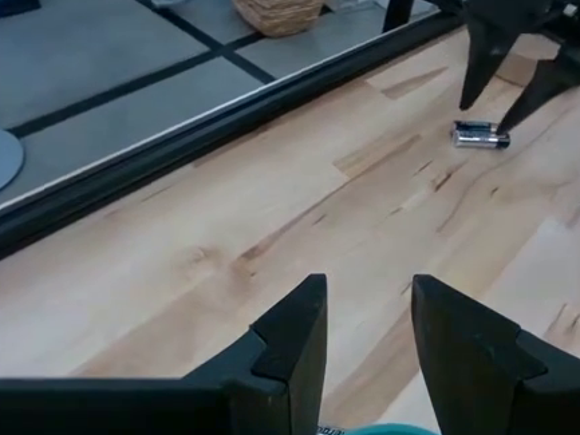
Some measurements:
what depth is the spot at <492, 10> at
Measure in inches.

10.9 inches.

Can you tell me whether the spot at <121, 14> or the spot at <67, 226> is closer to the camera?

The spot at <67, 226>.

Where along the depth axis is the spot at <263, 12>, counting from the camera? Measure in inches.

98.2 inches.

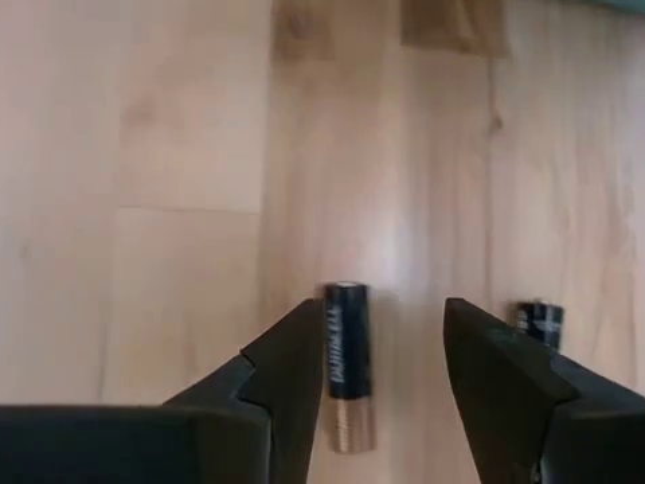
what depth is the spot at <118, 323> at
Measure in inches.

5.1 inches.

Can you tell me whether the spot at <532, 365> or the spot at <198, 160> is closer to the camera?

The spot at <532, 365>.

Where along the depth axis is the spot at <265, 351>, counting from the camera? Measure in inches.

3.0 inches.

